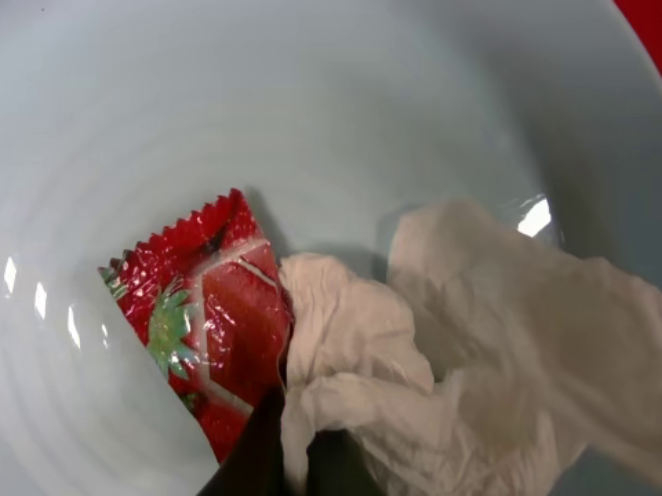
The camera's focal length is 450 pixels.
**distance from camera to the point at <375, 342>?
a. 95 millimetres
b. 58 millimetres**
a. 95 millimetres

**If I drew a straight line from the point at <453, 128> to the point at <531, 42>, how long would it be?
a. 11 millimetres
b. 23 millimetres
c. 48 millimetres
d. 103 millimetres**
b. 23 millimetres

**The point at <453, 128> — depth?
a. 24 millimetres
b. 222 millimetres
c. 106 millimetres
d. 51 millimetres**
c. 106 millimetres

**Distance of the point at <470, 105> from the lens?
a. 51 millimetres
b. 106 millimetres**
b. 106 millimetres

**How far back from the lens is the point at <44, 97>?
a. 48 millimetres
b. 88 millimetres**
b. 88 millimetres

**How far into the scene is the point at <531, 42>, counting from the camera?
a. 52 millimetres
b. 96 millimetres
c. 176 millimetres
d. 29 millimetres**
b. 96 millimetres

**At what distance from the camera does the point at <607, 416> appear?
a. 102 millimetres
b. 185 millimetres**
a. 102 millimetres

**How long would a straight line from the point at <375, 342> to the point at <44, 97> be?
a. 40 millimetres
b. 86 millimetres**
b. 86 millimetres

